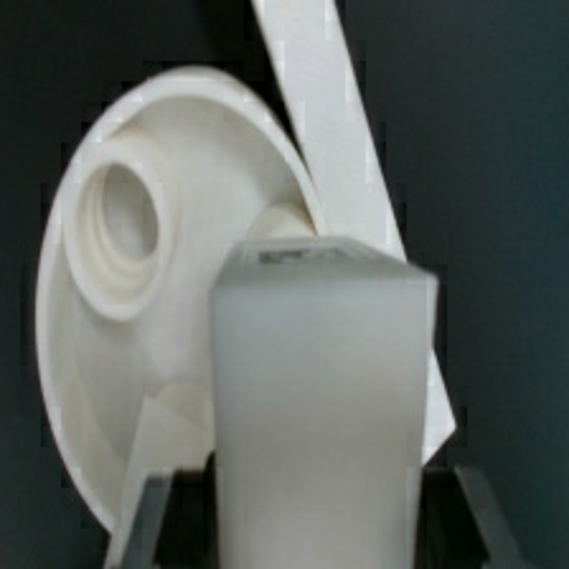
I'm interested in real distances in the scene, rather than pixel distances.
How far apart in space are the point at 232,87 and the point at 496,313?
0.13m

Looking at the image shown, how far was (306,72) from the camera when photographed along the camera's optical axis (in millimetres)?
123

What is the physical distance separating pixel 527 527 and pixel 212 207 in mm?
179

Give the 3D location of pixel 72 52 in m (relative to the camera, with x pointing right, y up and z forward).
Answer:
(-0.077, 0.046, 0.144)

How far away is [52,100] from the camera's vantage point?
146 mm

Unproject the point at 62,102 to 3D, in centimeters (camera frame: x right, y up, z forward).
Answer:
(-8.2, 3.6, 14.7)

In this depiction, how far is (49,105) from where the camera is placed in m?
0.15

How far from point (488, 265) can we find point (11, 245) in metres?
0.19

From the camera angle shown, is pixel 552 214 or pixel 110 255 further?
pixel 552 214

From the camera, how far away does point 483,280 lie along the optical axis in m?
0.18

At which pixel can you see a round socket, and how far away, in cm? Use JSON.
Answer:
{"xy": [123, 217], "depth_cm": 14.7}

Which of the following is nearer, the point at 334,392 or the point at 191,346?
the point at 334,392

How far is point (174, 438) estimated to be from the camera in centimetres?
13.5

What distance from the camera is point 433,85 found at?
0.16m

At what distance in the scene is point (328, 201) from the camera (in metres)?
0.13

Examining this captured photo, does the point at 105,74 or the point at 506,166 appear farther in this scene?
the point at 506,166

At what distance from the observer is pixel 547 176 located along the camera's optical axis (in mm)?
170

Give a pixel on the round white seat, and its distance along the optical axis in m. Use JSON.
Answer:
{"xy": [128, 356], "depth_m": 0.155}

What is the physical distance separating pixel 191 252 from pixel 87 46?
55 millimetres
